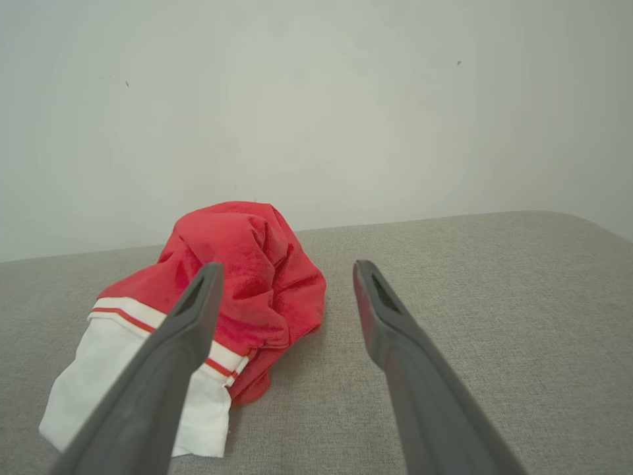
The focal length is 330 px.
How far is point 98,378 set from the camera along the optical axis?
19.3cm

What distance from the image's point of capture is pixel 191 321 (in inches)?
3.18

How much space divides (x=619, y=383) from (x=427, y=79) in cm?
51.4

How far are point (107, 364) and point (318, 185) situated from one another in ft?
1.649

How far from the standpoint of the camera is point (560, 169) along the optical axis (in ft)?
2.009

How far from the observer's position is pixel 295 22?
54.3cm

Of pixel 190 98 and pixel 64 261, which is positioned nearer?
pixel 64 261

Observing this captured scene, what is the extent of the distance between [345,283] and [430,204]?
388mm

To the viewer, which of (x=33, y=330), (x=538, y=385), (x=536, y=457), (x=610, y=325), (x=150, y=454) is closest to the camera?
(x=150, y=454)

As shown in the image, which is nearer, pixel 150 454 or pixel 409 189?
pixel 150 454

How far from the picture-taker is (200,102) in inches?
23.29

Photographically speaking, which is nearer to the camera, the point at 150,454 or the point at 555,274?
the point at 150,454

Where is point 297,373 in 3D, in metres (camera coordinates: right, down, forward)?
(-0.014, 0.101, 0.231)

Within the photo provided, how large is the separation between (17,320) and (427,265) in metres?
0.451

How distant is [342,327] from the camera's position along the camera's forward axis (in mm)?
268

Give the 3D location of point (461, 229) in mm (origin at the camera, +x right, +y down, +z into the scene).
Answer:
(188, -9, 429)

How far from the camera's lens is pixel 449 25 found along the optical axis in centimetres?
54.0

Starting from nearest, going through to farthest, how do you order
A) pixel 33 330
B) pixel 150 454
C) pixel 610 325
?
pixel 150 454 → pixel 610 325 → pixel 33 330

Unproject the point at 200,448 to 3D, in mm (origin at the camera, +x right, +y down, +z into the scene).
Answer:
(-70, 126, 179)

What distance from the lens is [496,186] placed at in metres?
0.629

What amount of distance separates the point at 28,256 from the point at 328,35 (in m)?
0.824

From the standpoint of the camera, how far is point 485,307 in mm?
278

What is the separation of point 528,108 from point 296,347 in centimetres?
58.8
